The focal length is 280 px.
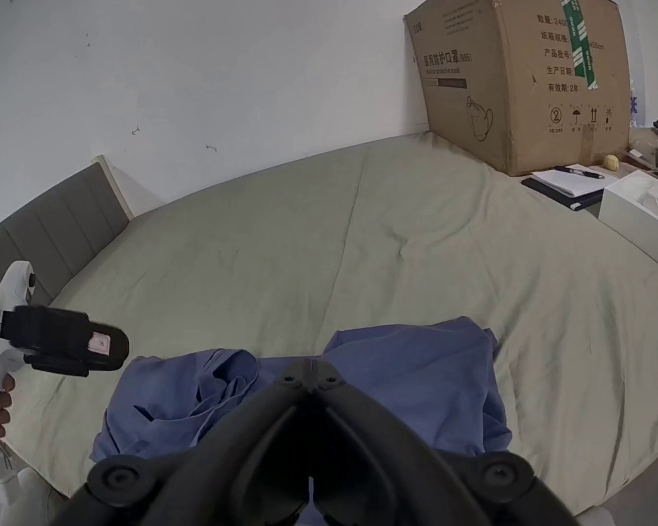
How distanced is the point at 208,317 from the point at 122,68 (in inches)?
49.56

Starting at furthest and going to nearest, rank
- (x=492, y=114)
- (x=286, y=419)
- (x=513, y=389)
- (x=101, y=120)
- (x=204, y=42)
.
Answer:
(x=101, y=120) > (x=204, y=42) > (x=492, y=114) > (x=513, y=389) > (x=286, y=419)

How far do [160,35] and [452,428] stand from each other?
1444 mm

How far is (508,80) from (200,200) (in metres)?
1.088

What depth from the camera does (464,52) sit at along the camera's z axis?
53.8 cm

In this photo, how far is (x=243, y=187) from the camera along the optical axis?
96.5 cm

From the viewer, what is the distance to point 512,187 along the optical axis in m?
0.505

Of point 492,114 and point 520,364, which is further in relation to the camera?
point 492,114

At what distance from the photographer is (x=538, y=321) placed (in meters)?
0.260

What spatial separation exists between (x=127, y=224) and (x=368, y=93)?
4.295 ft

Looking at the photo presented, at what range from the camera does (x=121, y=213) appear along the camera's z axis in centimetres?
111.9

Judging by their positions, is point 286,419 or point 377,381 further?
point 377,381

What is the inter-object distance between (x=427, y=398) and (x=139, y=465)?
20.4 centimetres

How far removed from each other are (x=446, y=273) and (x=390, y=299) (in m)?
0.091

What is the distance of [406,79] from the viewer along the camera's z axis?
0.932m

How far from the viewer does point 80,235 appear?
838 mm

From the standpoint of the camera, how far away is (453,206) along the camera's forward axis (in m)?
0.500

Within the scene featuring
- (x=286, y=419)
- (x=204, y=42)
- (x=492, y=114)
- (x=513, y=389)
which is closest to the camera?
(x=286, y=419)

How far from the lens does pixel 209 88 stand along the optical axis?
912 mm

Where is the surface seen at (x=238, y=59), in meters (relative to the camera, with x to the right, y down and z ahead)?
(-0.345, -0.806, 0.856)

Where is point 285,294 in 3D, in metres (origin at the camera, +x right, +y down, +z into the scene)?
(-0.065, 0.048, 0.409)

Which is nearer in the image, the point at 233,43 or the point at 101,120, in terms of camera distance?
the point at 233,43

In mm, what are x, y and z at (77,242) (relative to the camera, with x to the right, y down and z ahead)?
(-1035, -71, 819)
